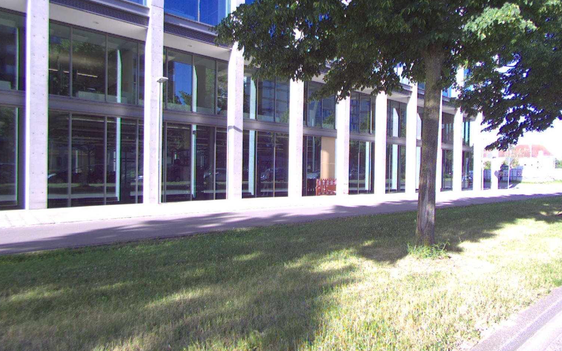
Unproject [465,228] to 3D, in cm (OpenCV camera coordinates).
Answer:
(460, 128, 922)

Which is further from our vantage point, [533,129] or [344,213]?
[533,129]

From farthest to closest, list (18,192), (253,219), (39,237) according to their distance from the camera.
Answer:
(18,192) > (253,219) > (39,237)

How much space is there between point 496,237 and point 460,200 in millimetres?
12616

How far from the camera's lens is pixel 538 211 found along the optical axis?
1418cm

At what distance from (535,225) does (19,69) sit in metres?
17.1

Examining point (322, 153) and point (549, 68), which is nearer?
point (549, 68)

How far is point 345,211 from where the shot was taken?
13284mm

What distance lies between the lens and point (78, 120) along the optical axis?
23690 millimetres

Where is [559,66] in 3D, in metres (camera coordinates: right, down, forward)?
(8.48, -3.18, 11.16)

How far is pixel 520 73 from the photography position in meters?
13.7

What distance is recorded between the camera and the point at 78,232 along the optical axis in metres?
8.27

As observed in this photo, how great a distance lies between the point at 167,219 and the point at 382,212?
7.30 m

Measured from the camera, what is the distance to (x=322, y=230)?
8.95 m

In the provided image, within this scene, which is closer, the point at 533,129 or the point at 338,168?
the point at 533,129

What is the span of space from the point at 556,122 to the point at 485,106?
407cm

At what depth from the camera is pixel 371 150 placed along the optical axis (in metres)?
26.0

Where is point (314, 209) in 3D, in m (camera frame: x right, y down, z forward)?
(1.22, 1.18, 13.45)

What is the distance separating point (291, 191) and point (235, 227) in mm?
9778

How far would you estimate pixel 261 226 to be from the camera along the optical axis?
31.9 ft

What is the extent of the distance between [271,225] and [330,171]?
45.6ft

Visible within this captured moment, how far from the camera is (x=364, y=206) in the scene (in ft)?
48.4

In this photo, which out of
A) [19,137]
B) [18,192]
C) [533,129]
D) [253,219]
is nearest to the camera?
[253,219]
